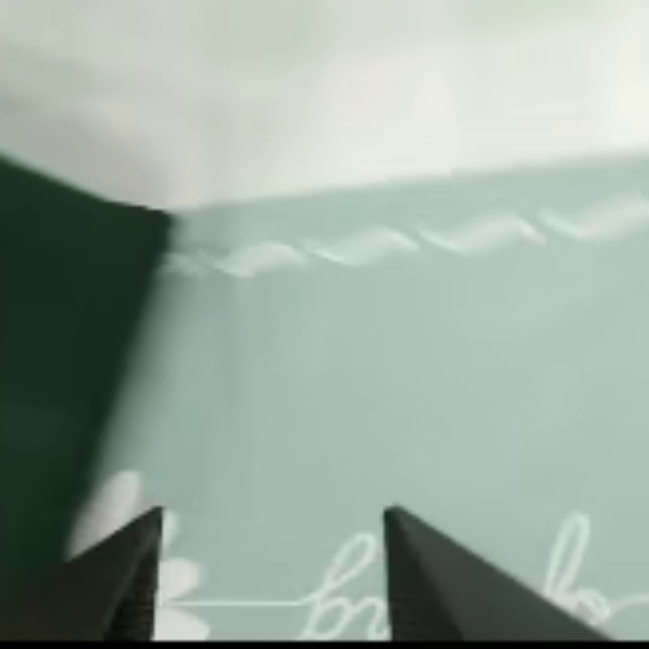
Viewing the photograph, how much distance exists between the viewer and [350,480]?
0.979ft

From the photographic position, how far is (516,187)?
0.273m

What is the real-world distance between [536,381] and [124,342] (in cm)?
13.9

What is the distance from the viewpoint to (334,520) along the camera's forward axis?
303 millimetres

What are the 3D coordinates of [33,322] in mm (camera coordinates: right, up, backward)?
(-101, 1, -310)

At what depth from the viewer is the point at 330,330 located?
0.293 m

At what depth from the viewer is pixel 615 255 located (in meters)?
0.268

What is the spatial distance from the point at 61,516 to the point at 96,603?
20.1 cm

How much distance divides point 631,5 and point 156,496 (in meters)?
0.216

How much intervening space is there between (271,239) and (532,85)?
0.299 feet

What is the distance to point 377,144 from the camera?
28.2cm

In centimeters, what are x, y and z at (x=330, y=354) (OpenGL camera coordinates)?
(0.2, -1.0, -29.4)

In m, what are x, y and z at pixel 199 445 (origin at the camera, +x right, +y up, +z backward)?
(-0.043, -0.042, -0.313)

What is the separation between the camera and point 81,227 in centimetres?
30.4

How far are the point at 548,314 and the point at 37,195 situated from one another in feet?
0.563

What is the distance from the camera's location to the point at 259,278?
0.298m

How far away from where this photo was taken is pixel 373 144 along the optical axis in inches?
11.12

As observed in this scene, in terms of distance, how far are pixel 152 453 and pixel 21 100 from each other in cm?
13.0
